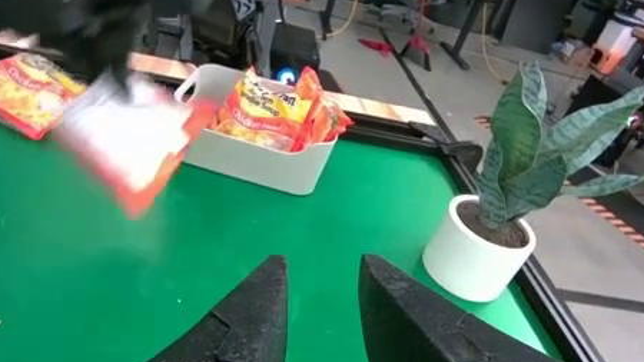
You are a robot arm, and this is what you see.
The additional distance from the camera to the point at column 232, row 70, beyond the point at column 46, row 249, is 0.244m.
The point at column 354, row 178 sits 0.645m from the camera.
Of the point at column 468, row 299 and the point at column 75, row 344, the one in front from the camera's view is the point at column 75, row 344.
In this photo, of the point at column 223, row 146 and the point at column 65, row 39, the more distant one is the point at column 223, row 146.
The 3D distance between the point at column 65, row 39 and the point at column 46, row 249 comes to 0.189m.
